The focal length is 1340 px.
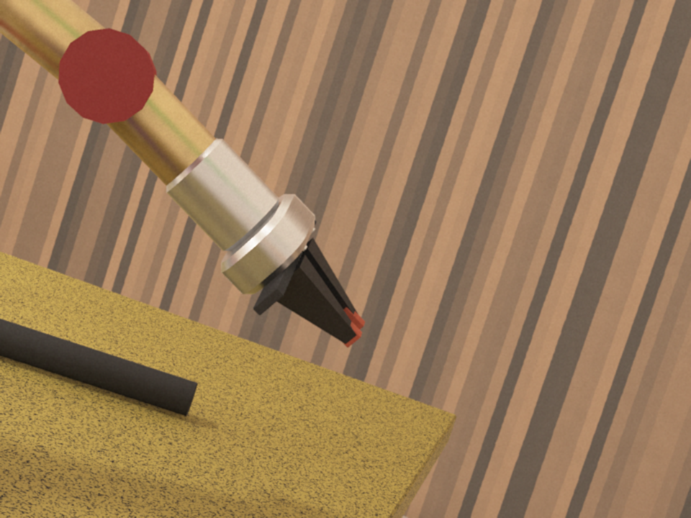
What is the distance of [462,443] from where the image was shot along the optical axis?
10.986ft

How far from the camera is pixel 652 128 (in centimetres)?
321.2

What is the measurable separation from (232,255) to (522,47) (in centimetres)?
263.9

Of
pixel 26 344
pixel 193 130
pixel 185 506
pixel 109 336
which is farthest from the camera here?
pixel 109 336

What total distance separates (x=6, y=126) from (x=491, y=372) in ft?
5.213

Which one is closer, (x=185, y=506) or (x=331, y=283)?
(x=185, y=506)

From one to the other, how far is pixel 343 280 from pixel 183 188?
8.804 ft

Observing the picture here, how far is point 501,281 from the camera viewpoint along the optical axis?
10.922 ft

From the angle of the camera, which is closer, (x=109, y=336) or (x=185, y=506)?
(x=185, y=506)

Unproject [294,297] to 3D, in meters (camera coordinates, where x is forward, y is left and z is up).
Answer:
(0.811, 0.031, -0.023)

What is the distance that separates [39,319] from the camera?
3.705ft

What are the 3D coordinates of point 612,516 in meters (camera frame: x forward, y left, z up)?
(3.211, -0.638, -0.616)

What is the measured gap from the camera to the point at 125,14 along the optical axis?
12.262ft

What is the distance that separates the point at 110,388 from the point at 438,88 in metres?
2.547

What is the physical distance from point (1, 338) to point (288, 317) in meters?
2.592

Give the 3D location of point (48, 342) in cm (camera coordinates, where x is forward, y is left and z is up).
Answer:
(94.3, 20.9, -5.9)

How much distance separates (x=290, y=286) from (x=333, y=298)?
3.2 cm

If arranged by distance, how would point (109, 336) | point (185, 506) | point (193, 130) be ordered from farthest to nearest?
point (109, 336), point (193, 130), point (185, 506)

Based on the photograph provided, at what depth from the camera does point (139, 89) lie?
0.777 m

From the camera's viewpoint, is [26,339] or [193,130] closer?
[193,130]

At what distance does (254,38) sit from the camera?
3594 millimetres

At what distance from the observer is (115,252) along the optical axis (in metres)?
3.720

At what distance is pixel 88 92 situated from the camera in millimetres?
774
